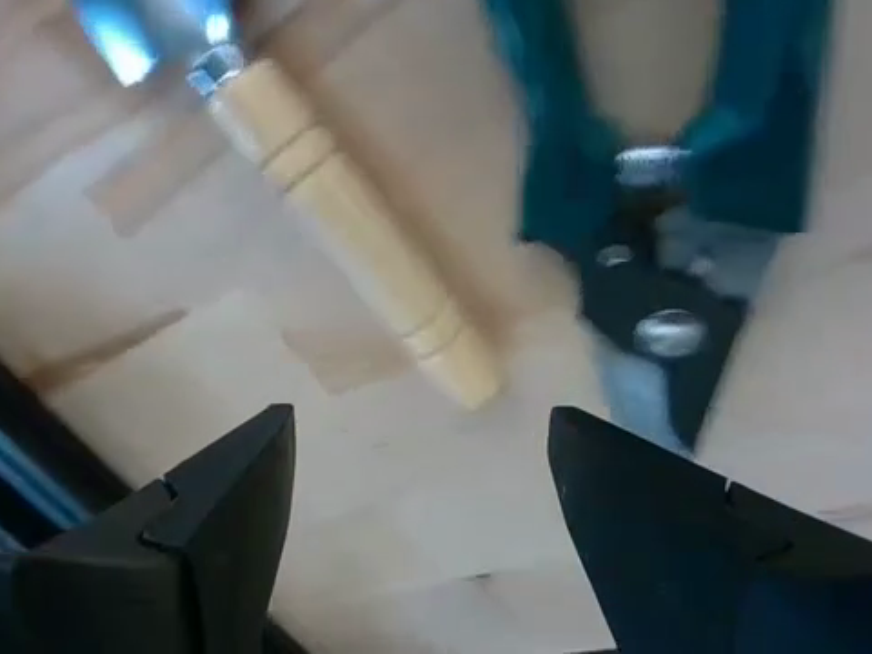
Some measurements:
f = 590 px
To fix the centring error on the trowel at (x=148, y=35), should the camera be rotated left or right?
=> left
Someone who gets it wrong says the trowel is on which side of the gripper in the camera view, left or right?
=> right
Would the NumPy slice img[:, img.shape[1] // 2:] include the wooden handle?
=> no
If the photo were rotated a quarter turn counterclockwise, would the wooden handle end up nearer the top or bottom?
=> bottom
